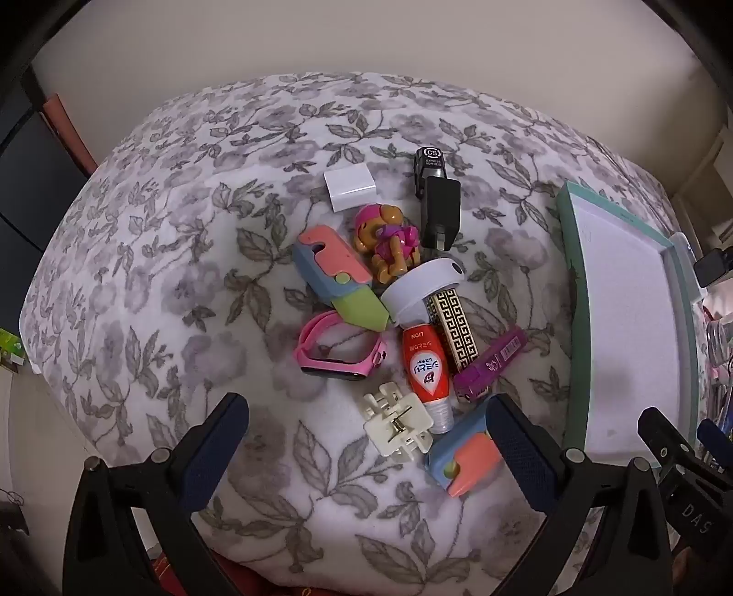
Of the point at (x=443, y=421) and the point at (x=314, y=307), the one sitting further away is the point at (x=314, y=307).
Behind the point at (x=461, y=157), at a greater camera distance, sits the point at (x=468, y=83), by 76 mm.
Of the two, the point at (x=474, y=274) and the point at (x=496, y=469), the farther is the point at (x=474, y=274).
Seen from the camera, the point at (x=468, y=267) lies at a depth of 238 mm.
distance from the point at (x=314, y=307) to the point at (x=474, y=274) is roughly 142 mm
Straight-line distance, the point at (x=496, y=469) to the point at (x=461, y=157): 337 mm.
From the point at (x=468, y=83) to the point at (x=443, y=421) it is 564 mm.
